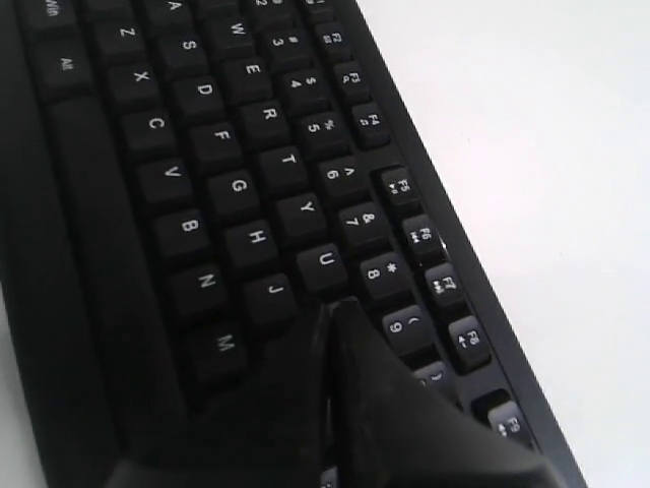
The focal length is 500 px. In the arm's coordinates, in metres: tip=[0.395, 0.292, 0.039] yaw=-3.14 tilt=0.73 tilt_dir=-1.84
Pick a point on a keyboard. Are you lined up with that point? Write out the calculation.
Keyboard: at (215, 160)
Spot straight below the gripper: (301, 371)
Error right in the image ≈ -0.031 m
Error up in the image ≈ 0.066 m
Image right, in the arm's axes = (cos(yaw), sin(yaw)) = (cos(-3.14), sin(-3.14)) = (-1.000, -0.002)
Image up, in the arm's axes = (-sin(yaw), cos(yaw)) = (0.002, -1.000)
Move = error right * image right + error up * image up = -0.031 * (-1.000, -0.002) + 0.066 * (0.002, -1.000) = (0.031, -0.066) m
Target = tip + move = (0.395, 0.292) + (0.031, -0.066) = (0.426, 0.226) m
Length of the move = sqrt(0.031^2 + (-0.066)^2) = 0.073 m
Lined up (within 0.02 m)? 0.073 >= 0.02, so no
